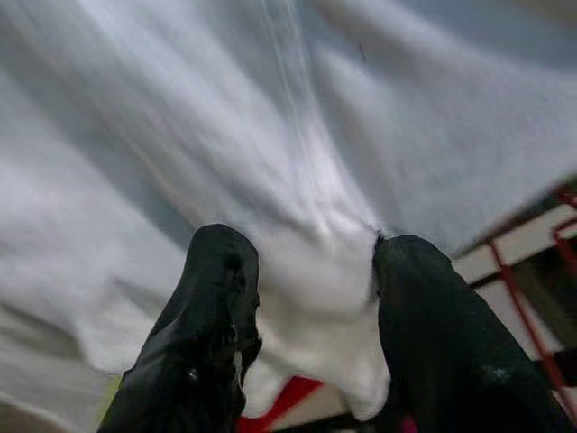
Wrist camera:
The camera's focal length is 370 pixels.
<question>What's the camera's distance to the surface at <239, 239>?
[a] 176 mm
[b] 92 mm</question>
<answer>b</answer>
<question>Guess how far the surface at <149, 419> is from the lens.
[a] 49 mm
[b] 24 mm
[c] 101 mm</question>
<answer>c</answer>
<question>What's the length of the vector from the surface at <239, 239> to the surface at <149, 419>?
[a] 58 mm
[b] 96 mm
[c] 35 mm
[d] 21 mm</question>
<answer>a</answer>
